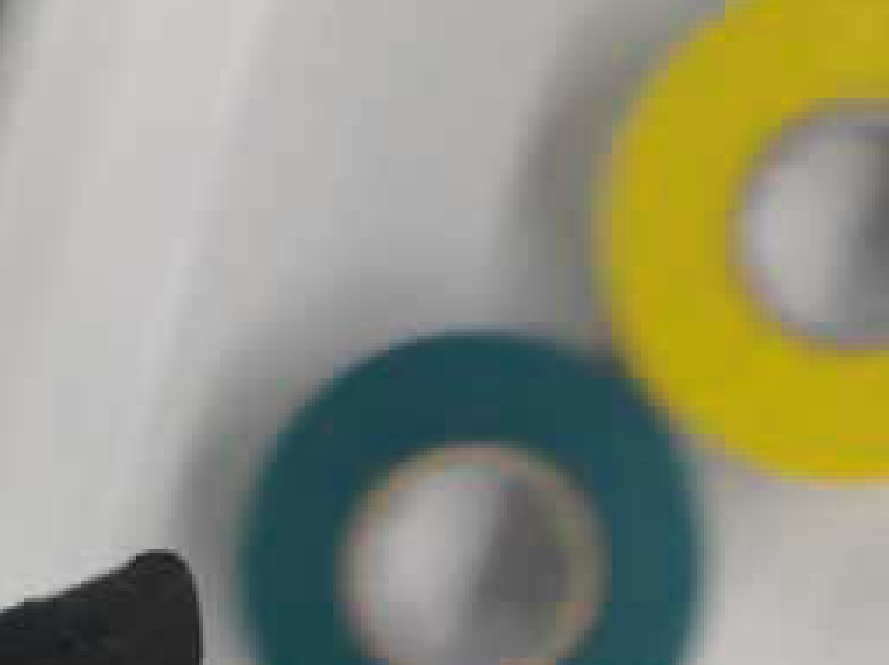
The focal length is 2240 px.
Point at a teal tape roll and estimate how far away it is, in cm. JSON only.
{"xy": [516, 397], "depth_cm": 33.2}
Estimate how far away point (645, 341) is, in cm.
33.2
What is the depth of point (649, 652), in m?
0.331
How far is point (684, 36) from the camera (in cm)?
35.2
